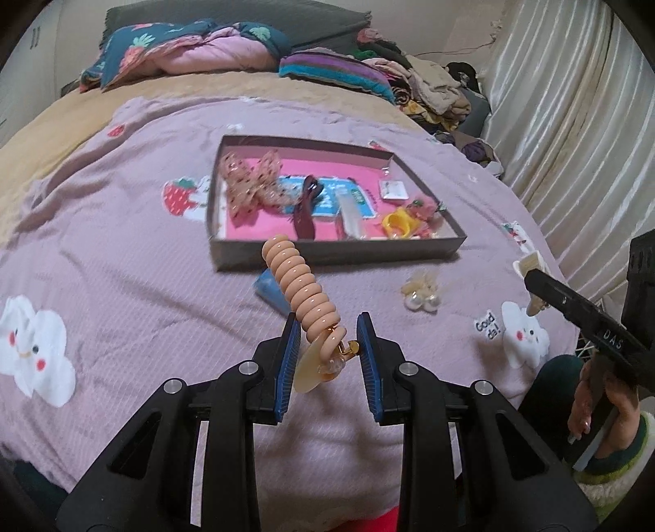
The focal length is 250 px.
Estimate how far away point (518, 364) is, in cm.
23.5
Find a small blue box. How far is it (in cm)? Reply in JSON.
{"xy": [272, 293], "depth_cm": 19.4}
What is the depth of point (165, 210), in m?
0.238
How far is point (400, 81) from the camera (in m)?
1.337
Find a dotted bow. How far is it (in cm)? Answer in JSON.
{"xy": [250, 180], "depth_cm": 26.7}
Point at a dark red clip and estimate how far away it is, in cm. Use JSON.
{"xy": [305, 209], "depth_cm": 25.9}
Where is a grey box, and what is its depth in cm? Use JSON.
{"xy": [336, 251], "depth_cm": 23.2}
